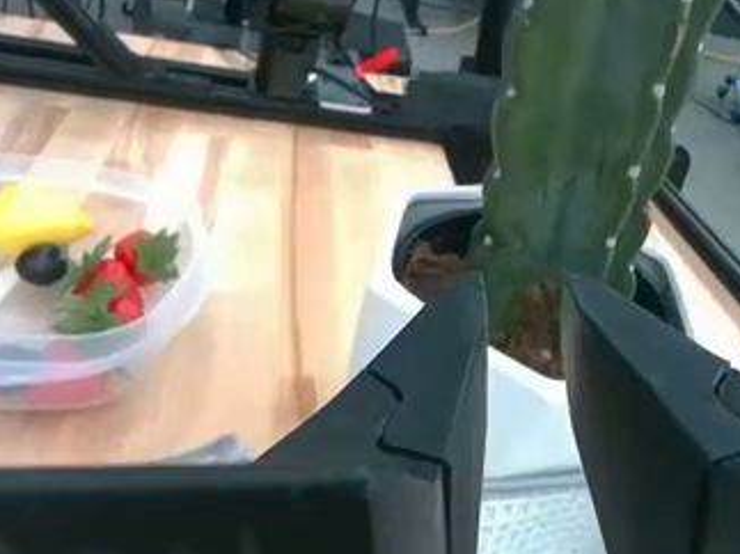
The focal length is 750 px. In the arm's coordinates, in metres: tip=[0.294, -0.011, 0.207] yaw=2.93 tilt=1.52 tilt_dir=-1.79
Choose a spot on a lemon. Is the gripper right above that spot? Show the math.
Lemon: pixel (30, 211)
Going straight down, the gripper lands: below the picture
Gap right in the picture ≈ -0.224 m
Gap up in the picture ≈ 0.282 m
Picture right, in the arm's axes = (cos(yaw), sin(yaw)) = (cos(2.93), sin(2.93)) = (-0.978, 0.210)
Picture up, in the arm's axes = (-sin(yaw), cos(yaw)) = (-0.210, -0.978)
Move = gap right * picture right + gap up * picture up = -0.224 * (-0.978, 0.210) + 0.282 * (-0.210, -0.978) = (0.160, -0.323) m
Goal = tip + move = (0.294, -0.011) + (0.160, -0.323) = (0.454, -0.334) m
Distance to move = sqrt(0.160^2 + (-0.323)^2) = 0.360 m
Lined up (within 0.02 m)? 0.360 >= 0.02, so no
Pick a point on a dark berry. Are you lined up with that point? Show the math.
Dark berry: pixel (42, 264)
Going straight down, the gripper lands: below the picture
Gap right in the picture ≈ -0.203 m
Gap up in the picture ≈ 0.256 m
Picture right, in the arm's axes = (cos(yaw), sin(yaw)) = (cos(2.93), sin(2.93)) = (-0.978, 0.210)
Picture up, in the arm's axes = (-sin(yaw), cos(yaw)) = (-0.210, -0.978)
Move = gap right * picture right + gap up * picture up = -0.203 * (-0.978, 0.210) + 0.256 * (-0.210, -0.978) = (0.145, -0.293) m
Goal = tip + move = (0.294, -0.011) + (0.145, -0.293) = (0.439, -0.304) m
Distance to move = sqrt(0.145^2 + (-0.293)^2) = 0.327 m
Lined up (within 0.02 m)? 0.327 >= 0.02, so no
